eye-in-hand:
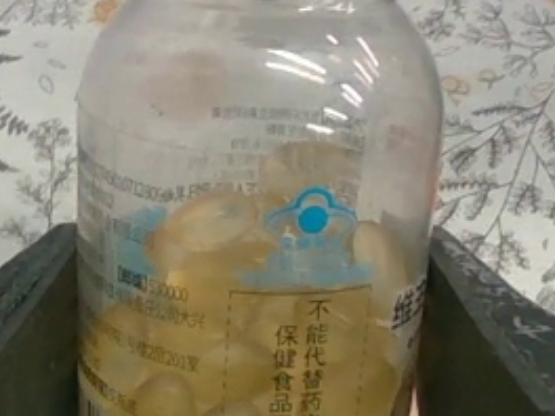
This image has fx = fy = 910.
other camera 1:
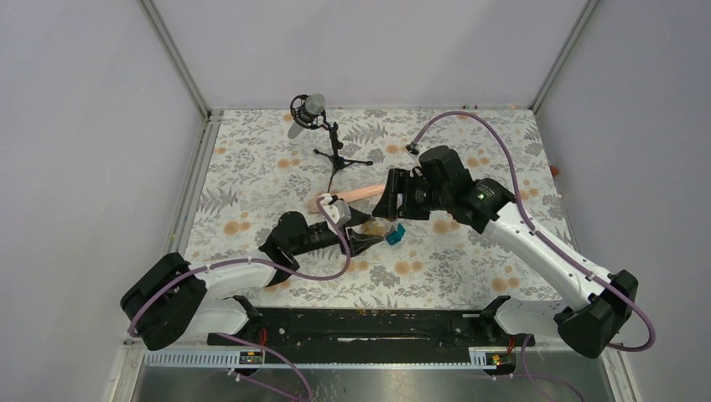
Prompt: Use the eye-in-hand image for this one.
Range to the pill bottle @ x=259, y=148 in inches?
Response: 4.1

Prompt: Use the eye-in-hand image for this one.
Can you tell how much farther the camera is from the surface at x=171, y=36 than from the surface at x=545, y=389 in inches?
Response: 0.8

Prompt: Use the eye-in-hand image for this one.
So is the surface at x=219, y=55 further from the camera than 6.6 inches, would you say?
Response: Nope.

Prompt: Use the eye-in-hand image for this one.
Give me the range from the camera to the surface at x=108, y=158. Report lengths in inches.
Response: 4.4

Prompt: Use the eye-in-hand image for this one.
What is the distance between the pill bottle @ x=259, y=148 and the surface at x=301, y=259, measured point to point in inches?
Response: 0.6

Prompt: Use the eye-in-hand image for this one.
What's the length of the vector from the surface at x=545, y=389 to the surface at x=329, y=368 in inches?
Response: 1.4

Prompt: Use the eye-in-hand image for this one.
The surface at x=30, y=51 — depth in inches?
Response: 16.3

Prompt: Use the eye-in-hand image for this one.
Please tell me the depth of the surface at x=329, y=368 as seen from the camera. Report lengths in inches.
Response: 4.6

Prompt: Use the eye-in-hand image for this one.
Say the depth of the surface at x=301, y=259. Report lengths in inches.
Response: 4.3

